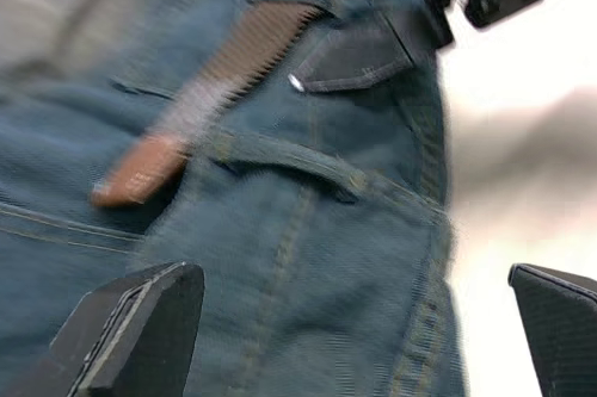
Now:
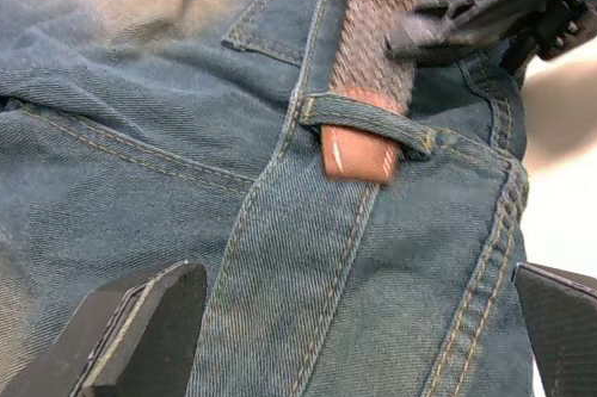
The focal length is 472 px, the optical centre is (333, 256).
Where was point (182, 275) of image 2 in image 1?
on the gripper
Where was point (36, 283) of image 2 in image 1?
out of view
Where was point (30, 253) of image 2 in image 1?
out of view
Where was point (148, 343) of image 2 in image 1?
on the gripper
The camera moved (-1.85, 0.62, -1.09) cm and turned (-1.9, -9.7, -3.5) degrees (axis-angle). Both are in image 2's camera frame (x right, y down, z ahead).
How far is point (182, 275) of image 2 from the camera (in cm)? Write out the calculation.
Same point in image 1: it moves with the camera, so can't triangulate
Depth by eye: about 8.7 cm
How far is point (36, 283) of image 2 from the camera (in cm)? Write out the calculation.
Same point in image 1: out of view, so can't triangulate
Depth by eye: about 17.1 cm
